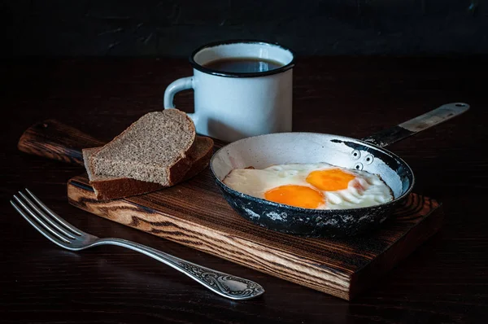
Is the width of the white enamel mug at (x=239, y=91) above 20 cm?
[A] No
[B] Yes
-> A
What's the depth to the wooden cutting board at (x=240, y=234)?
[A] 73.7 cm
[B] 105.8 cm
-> A
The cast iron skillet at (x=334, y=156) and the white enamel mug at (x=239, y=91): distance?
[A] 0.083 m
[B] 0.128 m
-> B
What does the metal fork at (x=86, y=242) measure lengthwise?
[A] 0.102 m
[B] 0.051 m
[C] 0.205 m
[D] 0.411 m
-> C
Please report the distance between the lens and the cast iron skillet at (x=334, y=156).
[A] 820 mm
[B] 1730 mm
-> A
